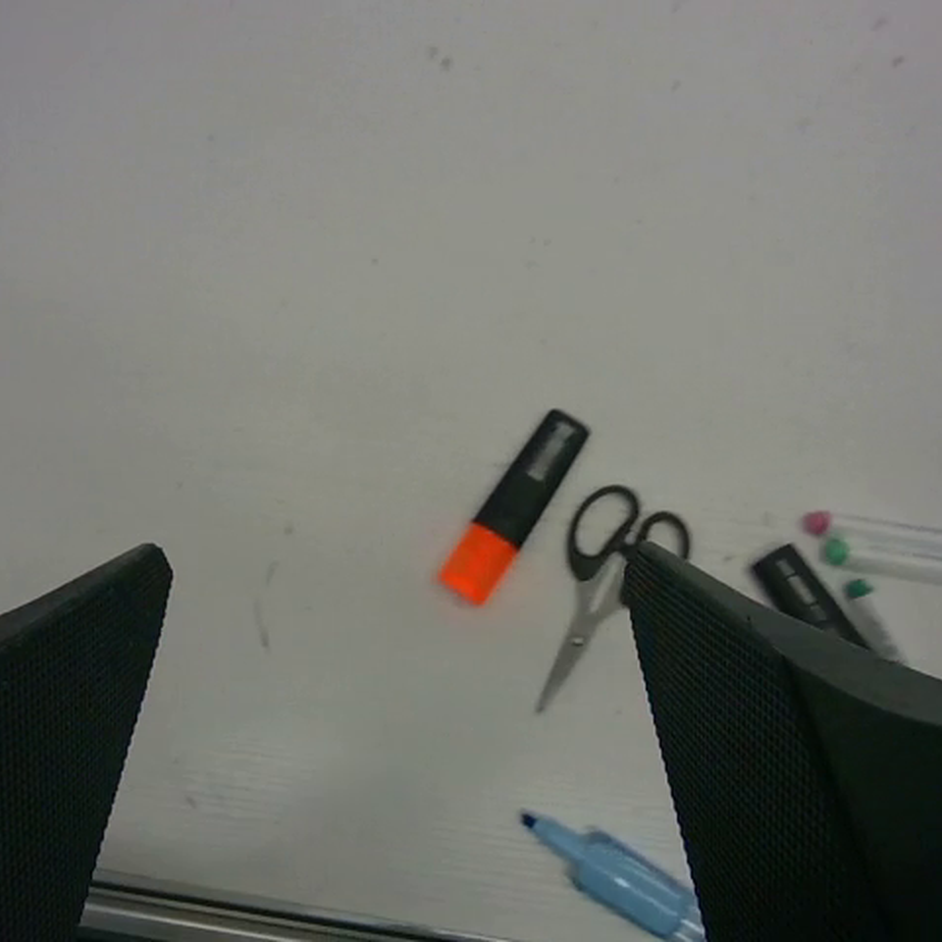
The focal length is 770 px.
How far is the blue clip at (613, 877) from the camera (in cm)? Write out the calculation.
True span ≈ 2.7 cm
Edge pixels: (599, 901), (631, 847)
Apparent span = √((631 - 599)² + (901 - 847)²) = 63 px
Depth = focal length · true span / apparent span = 770 · 2.7 / 63 = 33.0 cm
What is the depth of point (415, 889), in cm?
34.7
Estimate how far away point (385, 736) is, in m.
0.362
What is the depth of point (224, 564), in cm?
38.3
